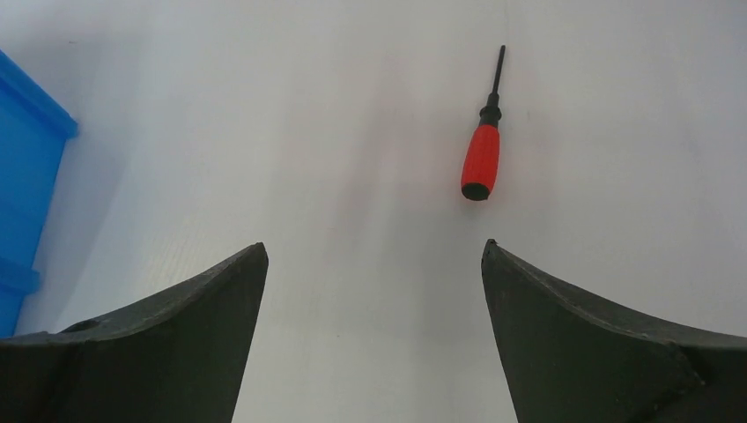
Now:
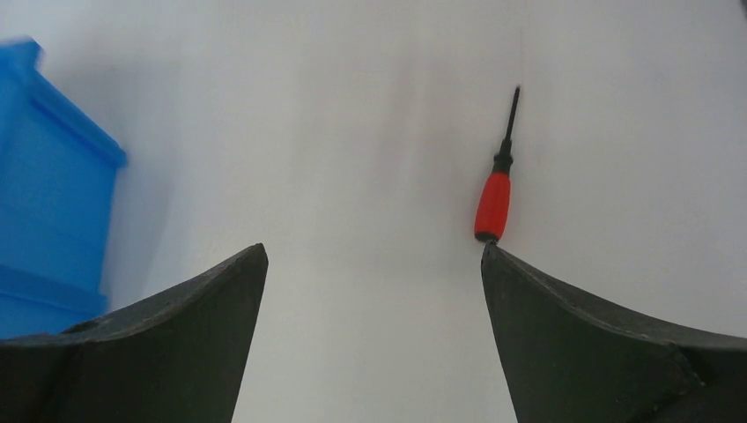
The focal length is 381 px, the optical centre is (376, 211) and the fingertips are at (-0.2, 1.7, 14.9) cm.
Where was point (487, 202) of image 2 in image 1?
[475, 154]
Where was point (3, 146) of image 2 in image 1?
out of view
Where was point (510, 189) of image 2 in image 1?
[499, 142]
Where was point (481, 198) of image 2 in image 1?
[468, 150]
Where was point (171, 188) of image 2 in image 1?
[125, 159]
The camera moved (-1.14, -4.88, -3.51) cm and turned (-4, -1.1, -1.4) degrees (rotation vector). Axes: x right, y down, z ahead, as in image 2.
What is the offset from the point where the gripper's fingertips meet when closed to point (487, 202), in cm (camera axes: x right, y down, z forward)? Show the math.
Match in image 1: (475, 154)
Lens distortion: small
Corrected for the turn = (475, 154) rotated by (4, 1.1, 1.4) degrees = (486, 129)
Parallax in y = 129 − 202 = -73 px
Pixels from centre = 129 − 211 = -82 px
Depth = (focal length × move down − pixels from centre × move ahead) ÷ parallax = (381 × (-4.88) − (-82) × (-3.51)) ÷ (-73) = (-1859.28 − 287.82) ÷ (-73) = -2147.1 ÷ (-73) = 29.4 cm
Right of the camera = (x − centre x) × depth ÷ focal length = (487 − 376) × 29.4 ÷ 381 = 8.6 cm
Down from the camera = (y − centre y) × depth ÷ focal length = (202 − 211) × 29.4 ÷ 381 = -0.7 cm
From the fingertips = (right, down, depth) − fingertips = (8.6, -0.7, 29.4) − (-0.2, 1.7, 14.9) = (8.8, -2.4, 14.5) cm
Would closing now pinch that exact spot? no
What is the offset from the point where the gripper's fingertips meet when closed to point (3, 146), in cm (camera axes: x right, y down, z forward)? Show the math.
Match in image 1: out of view, so can't triangulate
Depth ≈ 23.6 cm
Right of the camera ≈ -23.4 cm
Down from the camera ≈ -4.1 cm
From the fingertips = (right, down, depth) − fingertips = (-23.4, -4.1, 23.6) − (-0.2, 1.7, 14.9) = (-23.2, -5.8, 8.7) cm
Would closing now pinch that exact spot? no
